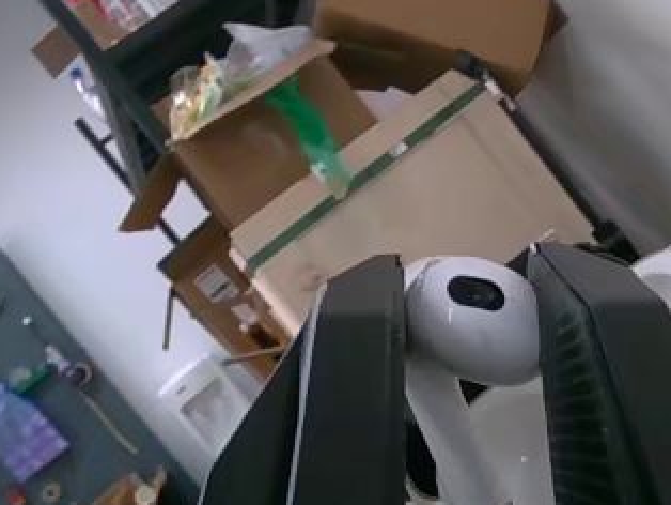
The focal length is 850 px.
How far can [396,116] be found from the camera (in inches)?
38.84

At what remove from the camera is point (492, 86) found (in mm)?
1001

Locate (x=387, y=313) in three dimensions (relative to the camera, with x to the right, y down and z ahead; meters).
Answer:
(0.005, 0.006, 0.081)

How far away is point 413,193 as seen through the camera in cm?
98.1

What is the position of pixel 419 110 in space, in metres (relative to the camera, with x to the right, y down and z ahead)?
(0.100, -0.167, 0.989)

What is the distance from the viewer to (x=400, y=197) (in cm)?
97.9

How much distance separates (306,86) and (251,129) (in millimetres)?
82

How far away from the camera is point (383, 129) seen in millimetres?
983

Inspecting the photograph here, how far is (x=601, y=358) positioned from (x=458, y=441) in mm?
43

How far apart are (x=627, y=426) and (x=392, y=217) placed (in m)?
0.914

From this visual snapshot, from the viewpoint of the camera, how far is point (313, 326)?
3.16 inches

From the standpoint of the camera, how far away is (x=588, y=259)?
9.5 cm

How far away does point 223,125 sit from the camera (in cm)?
98.4

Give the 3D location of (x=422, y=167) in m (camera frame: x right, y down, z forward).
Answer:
(0.102, -0.098, 0.984)

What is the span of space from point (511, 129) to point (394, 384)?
3.164ft

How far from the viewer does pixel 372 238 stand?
3.189 feet
